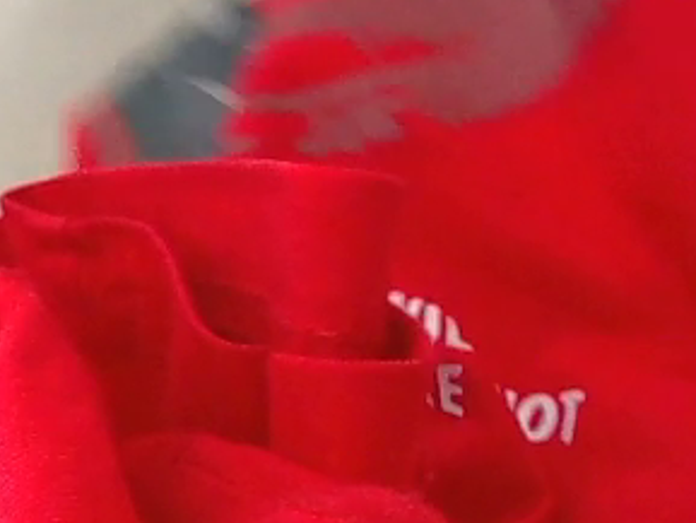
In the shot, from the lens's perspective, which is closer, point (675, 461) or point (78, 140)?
point (675, 461)

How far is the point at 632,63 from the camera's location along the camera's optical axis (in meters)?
0.186

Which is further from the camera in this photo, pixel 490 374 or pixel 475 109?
pixel 475 109

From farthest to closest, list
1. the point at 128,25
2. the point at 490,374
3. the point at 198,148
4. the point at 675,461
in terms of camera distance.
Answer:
the point at 128,25
the point at 198,148
the point at 490,374
the point at 675,461

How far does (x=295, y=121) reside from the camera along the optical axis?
224 millimetres

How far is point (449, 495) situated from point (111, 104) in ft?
0.612

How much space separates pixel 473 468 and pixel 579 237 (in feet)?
0.157

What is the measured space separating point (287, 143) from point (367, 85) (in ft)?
0.074

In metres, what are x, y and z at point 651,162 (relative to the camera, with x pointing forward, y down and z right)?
(0.178, -0.017, 0.054)

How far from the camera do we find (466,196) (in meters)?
0.198

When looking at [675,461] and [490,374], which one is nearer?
[675,461]

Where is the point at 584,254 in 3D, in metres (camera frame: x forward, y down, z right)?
(0.181, -0.001, 0.043)

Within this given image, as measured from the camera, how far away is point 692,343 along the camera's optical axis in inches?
6.53

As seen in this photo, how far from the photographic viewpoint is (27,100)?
1.155 ft

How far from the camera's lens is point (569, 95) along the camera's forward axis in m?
0.193

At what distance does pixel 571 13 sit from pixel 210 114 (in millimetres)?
103

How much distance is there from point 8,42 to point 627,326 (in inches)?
11.04

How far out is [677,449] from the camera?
158 millimetres

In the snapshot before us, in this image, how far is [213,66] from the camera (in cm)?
26.6

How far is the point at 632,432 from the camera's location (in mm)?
163

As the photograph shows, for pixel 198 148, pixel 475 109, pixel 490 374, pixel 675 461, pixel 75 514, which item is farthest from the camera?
pixel 198 148

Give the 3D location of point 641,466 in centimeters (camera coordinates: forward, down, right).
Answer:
(16.0, 3.4, 4.9)
